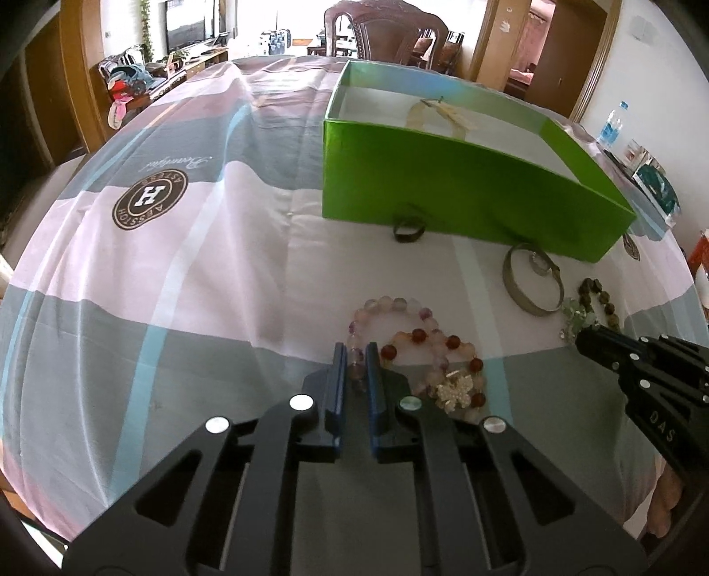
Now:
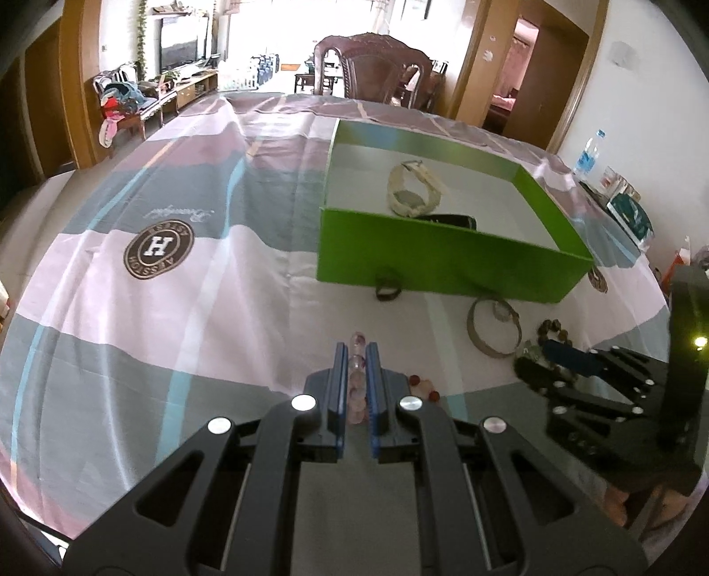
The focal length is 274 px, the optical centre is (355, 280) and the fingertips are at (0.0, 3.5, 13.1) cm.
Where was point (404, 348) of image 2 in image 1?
[430, 298]
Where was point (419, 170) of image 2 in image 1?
[441, 106]
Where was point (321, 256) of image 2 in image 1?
[327, 184]
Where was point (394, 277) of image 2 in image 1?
[415, 215]
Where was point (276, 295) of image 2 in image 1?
[272, 234]
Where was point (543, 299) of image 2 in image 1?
[580, 256]
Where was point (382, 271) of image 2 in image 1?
[401, 208]
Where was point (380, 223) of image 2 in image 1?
[398, 140]
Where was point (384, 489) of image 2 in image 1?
[385, 487]
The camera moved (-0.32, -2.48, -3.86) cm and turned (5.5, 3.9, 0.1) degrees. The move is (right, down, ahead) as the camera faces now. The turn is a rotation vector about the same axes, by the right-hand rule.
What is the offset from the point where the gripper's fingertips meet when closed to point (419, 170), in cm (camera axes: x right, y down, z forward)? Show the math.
In image 1: (441, 106)
Lens distortion: too large to triangulate
Estimated depth ≈ 26.3 cm
Right of the camera ≈ 6.7 cm
Down from the camera ≈ -11.5 cm
From the fingertips = (right, down, depth) − fingertips = (6.7, -11.5, 26.3) − (0.0, 3.5, 13.1) = (6.7, -15.0, 13.2) cm
Between the fingers? no
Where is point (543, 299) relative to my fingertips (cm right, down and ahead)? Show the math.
In image 1: (580, 256)
Lens distortion: too large to triangulate
Estimated depth ≈ 24.7 cm
Right of the camera ≈ 20.5 cm
Down from the camera ≈ 2.0 cm
From the fingertips = (right, down, depth) − fingertips = (20.5, 2.0, 24.7) − (0.0, 3.5, 13.1) = (20.5, -1.5, 11.6) cm
Between the fingers? no
